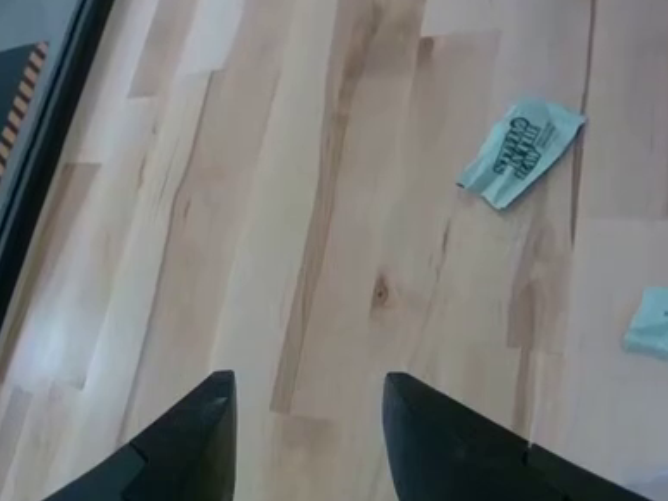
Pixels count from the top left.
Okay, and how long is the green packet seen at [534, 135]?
Around 58 millimeters, longest side.

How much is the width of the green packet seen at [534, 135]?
32 millimeters

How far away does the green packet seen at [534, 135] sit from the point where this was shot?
It's 264 millimeters away.

